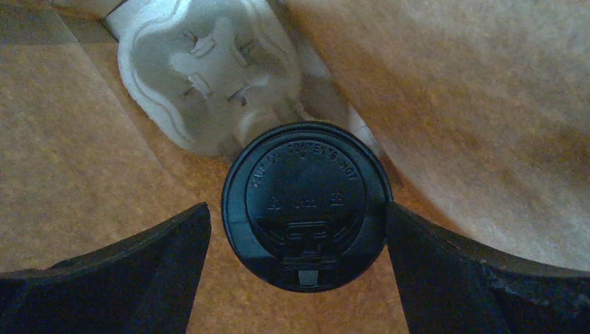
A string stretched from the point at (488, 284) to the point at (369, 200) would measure 9 cm.
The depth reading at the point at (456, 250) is 8 cm.
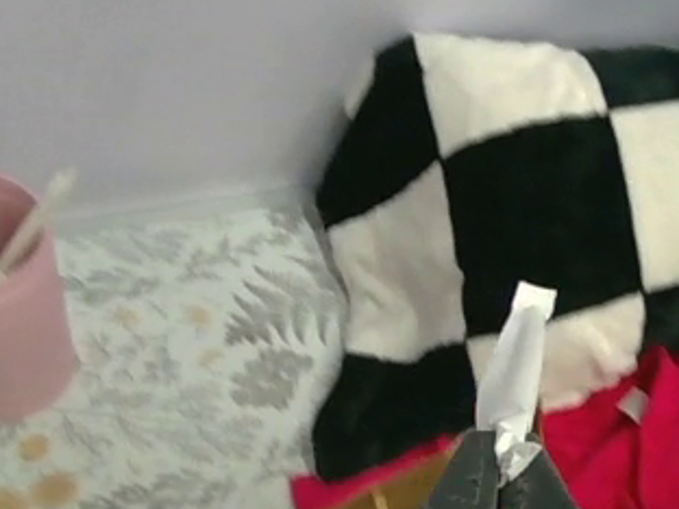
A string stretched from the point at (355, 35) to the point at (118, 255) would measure 28 cm.
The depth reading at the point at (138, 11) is 75 cm.
